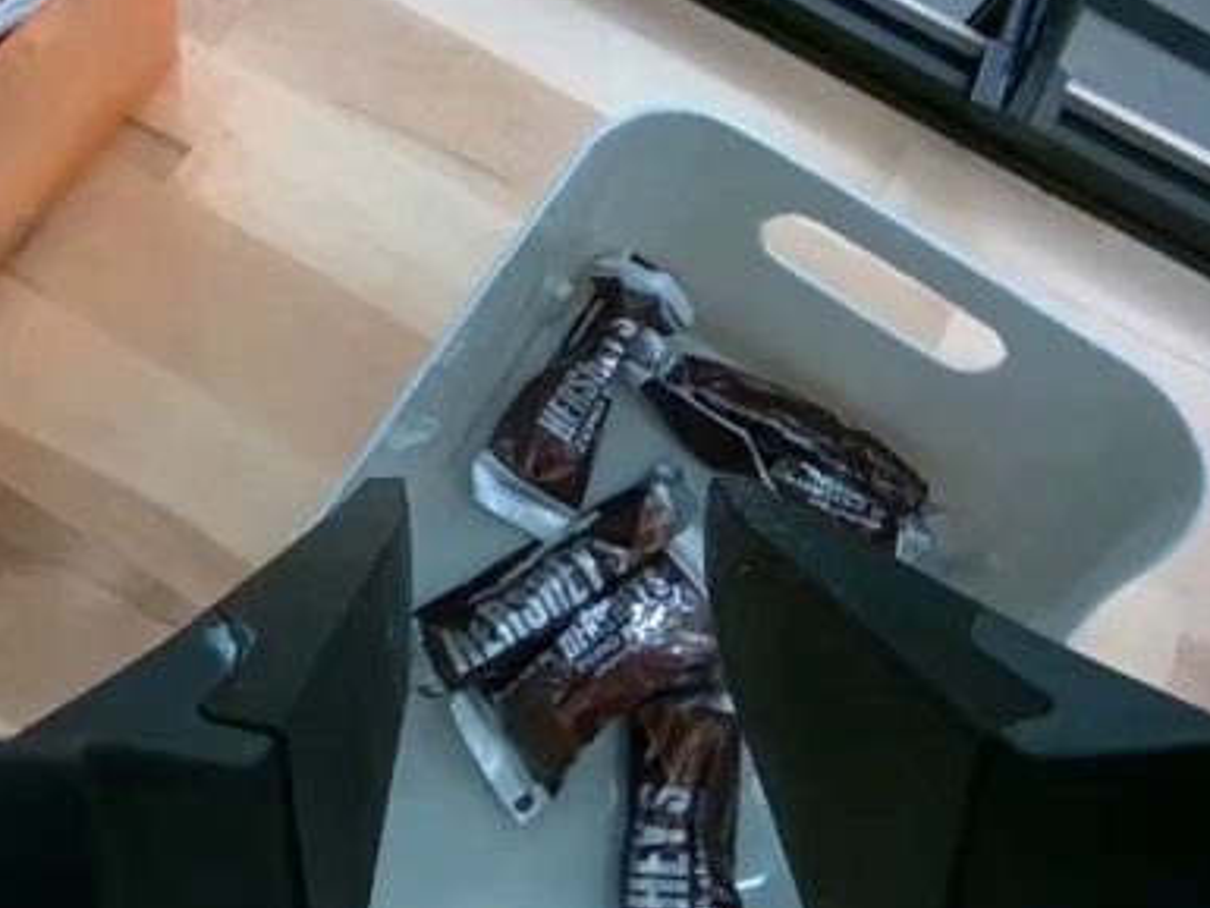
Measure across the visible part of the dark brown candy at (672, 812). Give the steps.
True size ≈ 2.4 cm
Edge pixels: (630, 812), (737, 812)
Apparent size = 737 − 630 = 107 px
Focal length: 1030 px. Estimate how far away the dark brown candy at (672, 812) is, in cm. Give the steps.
Depth = focal length × true size / apparent size = 1030 × 2.4 / 107 = 23.1 cm
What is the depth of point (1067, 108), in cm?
29.0
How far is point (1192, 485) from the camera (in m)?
0.192
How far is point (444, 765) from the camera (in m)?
0.233
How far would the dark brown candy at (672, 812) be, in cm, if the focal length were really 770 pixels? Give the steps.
Depth = focal length × true size / apparent size = 770 × 2.4 / 107 = 17.3 cm
